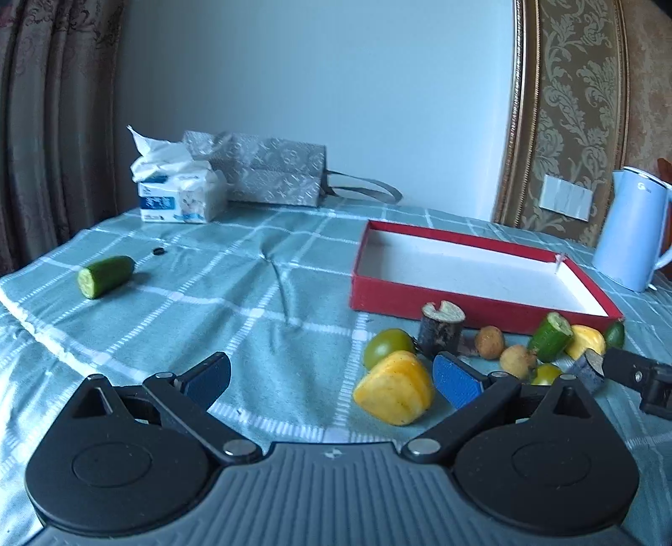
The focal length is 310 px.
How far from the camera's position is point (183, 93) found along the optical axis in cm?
77.9

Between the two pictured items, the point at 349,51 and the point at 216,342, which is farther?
the point at 349,51

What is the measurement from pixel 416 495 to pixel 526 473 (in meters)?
0.02

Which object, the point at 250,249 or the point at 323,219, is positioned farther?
the point at 323,219

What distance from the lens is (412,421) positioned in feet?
0.56

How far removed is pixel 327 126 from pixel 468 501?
860 mm

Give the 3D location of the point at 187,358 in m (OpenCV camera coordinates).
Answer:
(-0.105, 0.057, 0.205)

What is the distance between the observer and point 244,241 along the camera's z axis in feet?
1.33

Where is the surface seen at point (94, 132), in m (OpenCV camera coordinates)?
(-0.802, -0.494, 0.742)

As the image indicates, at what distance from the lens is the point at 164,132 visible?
0.84m

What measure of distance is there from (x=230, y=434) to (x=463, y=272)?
1.204ft

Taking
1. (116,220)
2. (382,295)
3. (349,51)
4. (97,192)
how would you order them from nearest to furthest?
(382,295), (116,220), (349,51), (97,192)

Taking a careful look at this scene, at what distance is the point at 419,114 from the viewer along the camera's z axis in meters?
0.71

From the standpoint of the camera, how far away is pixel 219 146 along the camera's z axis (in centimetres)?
52.7

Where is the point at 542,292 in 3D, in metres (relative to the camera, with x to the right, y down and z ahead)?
(0.273, 0.017, 0.346)

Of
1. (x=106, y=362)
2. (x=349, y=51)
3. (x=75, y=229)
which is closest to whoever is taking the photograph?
(x=106, y=362)

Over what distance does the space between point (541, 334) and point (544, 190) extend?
62.0 centimetres

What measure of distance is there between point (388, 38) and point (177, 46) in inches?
25.89

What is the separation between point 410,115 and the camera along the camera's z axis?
2.365 feet

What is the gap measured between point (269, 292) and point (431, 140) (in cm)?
66.1

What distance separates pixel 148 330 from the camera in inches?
8.94

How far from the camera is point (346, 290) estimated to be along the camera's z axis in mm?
317

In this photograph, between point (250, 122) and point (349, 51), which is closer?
point (349, 51)
